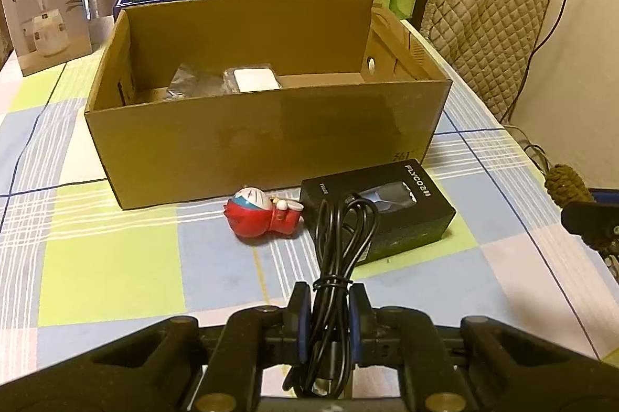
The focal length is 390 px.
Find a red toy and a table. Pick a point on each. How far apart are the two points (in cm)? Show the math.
Red toy: pixel (264, 215), depth ≈ 33.8 cm
Table: pixel (79, 273), depth ≈ 30.5 cm
Difference across the image ≈ 18.5 cm
Depth difference = 33.8 − 30.5 = 3.3 cm
Straight-line distance = √(difference across the image² + depth difference²) = √(18.5² + 3.3²) = 18.8 cm
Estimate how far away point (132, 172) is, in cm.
32.5
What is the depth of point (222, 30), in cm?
45.2
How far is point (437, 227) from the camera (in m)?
0.36
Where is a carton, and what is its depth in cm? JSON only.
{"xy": [268, 100], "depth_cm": 30.9}
